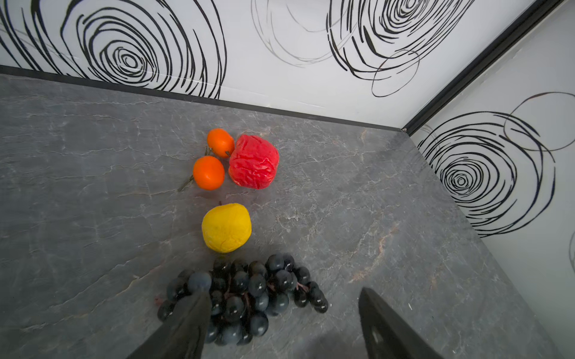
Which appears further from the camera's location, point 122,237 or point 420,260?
point 420,260

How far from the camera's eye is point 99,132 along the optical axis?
0.872ft

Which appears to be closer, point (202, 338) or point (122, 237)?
point (202, 338)

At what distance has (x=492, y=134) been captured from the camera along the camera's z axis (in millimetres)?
522

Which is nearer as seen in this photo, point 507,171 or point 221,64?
point 221,64

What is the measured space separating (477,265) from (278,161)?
0.490m

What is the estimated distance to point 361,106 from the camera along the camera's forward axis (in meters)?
0.551

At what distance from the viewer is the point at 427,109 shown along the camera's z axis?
630 millimetres

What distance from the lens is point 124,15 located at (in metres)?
0.287

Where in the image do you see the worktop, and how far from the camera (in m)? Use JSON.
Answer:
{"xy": [93, 186], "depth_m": 0.231}

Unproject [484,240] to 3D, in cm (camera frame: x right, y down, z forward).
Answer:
(53.2, 14.8, 53.7)

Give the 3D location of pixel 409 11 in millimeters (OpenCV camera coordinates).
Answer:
(241, -310, 390)

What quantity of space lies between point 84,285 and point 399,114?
754 mm

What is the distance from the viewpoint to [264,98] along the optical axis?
0.451 metres

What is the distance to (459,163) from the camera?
58.2 cm

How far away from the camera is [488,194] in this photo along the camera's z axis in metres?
0.528

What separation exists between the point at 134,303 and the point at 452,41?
73.1 cm

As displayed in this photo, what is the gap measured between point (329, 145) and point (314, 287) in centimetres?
29.3
